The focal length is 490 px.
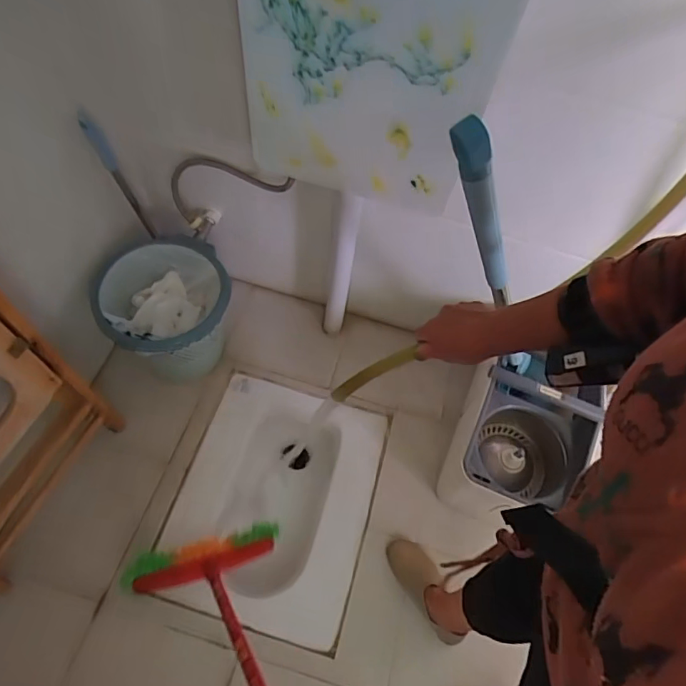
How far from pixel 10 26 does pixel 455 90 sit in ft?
2.17

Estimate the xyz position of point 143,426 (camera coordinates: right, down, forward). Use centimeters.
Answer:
(-47.0, 19.6, 114.2)

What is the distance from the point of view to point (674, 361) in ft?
0.73

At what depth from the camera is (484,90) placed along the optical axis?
26.42 inches

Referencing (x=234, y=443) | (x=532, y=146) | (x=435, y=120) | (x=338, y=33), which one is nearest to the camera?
(x=338, y=33)

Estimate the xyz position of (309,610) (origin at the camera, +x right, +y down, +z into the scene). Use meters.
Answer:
(-0.068, 0.544, 0.987)

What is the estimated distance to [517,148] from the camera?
2.541ft

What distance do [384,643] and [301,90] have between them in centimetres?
101.8

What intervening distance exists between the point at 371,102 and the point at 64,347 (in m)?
0.79

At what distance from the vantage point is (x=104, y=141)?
0.87 meters

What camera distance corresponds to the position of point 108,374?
3.609 feet

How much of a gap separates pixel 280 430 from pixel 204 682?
1.768ft

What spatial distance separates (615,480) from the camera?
9.26 inches

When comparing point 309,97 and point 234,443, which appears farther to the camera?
point 234,443

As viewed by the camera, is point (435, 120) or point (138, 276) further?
point (138, 276)

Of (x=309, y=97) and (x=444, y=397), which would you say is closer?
(x=309, y=97)

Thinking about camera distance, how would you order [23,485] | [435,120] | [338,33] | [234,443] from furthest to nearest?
[234,443] → [23,485] → [435,120] → [338,33]

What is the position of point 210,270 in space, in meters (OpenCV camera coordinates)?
(-0.295, -0.160, 1.078)

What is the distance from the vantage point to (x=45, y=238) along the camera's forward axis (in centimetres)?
89.0

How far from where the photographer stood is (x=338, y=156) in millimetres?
787

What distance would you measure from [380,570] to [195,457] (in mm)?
482

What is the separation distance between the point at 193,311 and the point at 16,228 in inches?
14.67

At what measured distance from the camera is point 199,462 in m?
1.17
